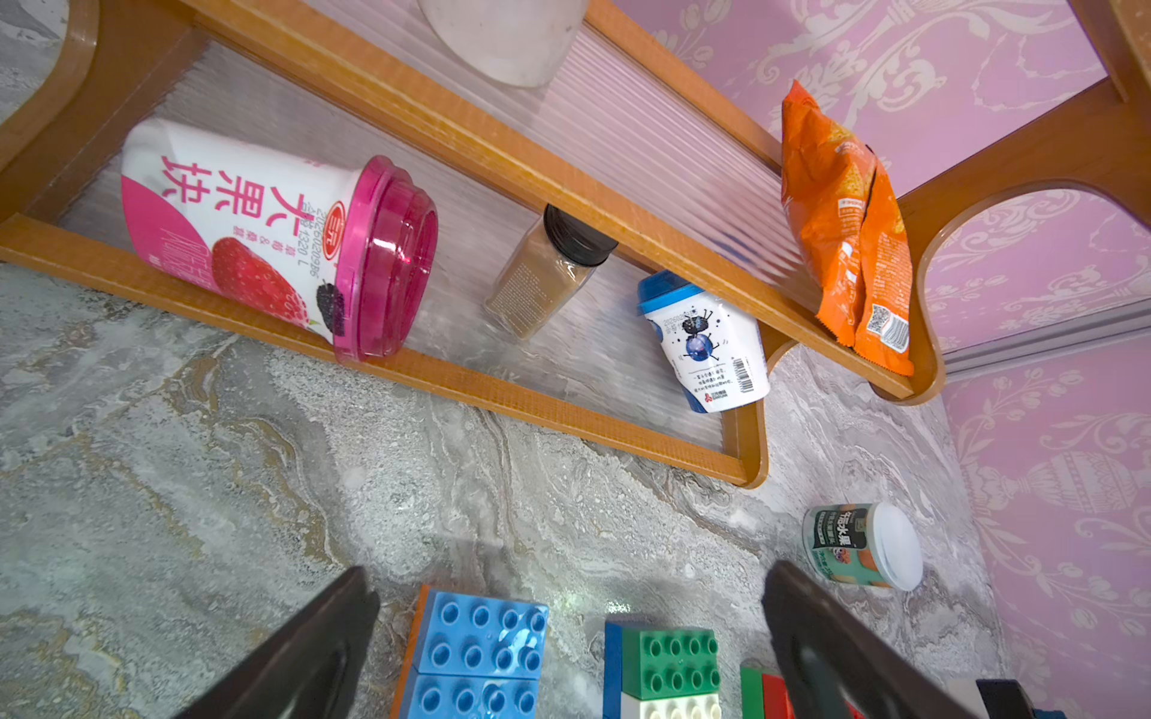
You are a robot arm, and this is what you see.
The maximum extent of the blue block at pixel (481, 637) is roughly 65 millimeters.
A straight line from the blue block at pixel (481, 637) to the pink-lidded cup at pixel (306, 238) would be 195 millimeters long.
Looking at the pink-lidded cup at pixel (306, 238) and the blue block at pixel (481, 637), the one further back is the blue block.
